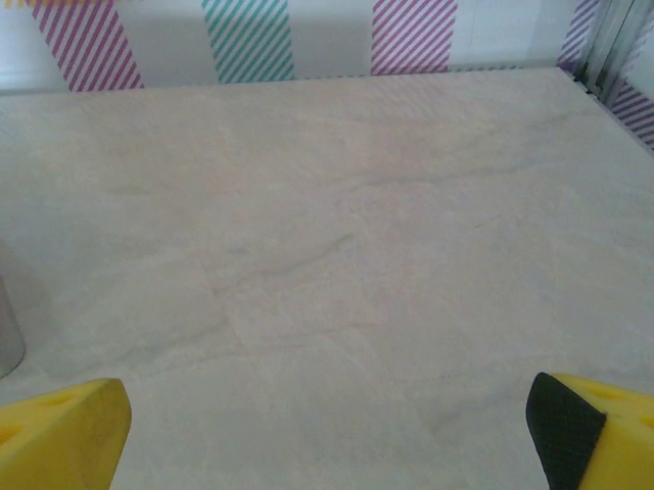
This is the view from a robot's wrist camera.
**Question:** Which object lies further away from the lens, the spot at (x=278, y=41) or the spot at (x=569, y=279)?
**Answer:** The farther one is the spot at (x=278, y=41).

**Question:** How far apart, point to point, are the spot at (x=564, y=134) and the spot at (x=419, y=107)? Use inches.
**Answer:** Just about 5.0 in.

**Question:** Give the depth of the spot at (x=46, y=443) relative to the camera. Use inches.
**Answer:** Estimated at 2.7 in.

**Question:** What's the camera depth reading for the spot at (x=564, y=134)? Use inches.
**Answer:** The spot at (x=564, y=134) sits about 13.3 in away.

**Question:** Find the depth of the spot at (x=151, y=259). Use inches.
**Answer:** I'd say 10.1 in.

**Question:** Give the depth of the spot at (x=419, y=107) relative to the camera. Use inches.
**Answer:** Around 15.0 in.

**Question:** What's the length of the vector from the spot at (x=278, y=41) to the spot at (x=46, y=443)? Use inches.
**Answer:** Roughly 17.6 in in a straight line.

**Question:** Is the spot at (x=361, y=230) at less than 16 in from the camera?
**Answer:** yes

